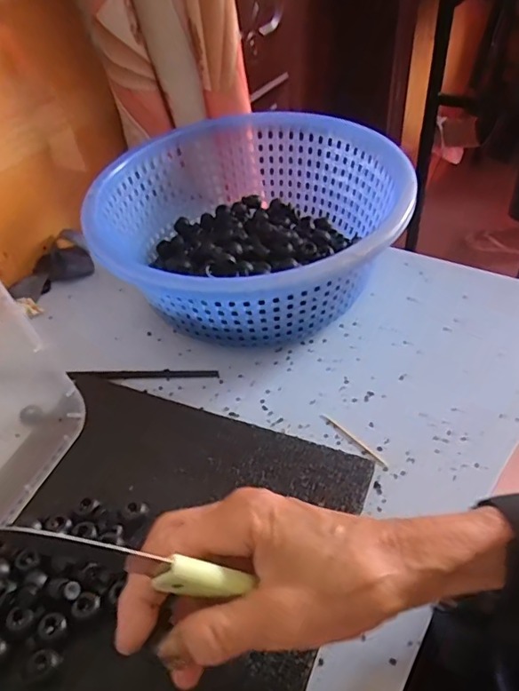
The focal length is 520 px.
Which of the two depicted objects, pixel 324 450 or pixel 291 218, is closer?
pixel 324 450

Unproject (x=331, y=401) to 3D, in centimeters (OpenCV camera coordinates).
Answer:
(5.6, 4.3, 40.8)

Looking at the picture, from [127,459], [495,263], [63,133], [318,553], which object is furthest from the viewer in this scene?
[495,263]

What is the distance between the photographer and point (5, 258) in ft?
1.74

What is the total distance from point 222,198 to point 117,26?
19.0 cm

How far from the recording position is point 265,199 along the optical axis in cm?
59.5

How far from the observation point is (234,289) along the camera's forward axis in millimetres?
367

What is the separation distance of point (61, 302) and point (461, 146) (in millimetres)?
1727

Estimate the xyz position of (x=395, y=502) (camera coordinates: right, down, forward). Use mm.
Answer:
(90, 103, 344)

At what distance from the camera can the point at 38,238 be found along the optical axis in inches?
22.17

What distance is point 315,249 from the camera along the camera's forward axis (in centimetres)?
49.1

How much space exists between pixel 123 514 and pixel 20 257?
13.38 inches

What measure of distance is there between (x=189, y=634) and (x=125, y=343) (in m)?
0.31

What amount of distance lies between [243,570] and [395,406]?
20.5cm

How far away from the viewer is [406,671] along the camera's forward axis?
27.6 centimetres

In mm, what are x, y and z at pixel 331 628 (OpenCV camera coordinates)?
(29, 112, 208)

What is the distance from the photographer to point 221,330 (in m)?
0.42

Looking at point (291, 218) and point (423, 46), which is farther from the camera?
point (423, 46)

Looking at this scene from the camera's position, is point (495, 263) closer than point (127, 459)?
No

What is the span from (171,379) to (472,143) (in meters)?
1.75

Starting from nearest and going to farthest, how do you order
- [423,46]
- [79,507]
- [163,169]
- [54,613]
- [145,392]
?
[54,613], [79,507], [145,392], [163,169], [423,46]

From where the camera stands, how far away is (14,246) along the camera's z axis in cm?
54.5

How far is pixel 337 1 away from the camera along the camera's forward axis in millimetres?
1286
